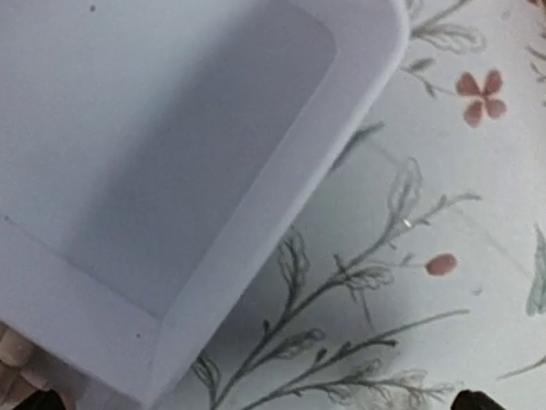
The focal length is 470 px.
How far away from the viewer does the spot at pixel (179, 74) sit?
roughly 4 in
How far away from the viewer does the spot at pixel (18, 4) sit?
roughly 3 in
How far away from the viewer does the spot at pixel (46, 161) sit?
roughly 4 in
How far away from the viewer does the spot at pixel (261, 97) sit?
roughly 4 in
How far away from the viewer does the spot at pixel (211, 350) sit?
roughly 4 in
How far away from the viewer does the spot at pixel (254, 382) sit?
roughly 5 in
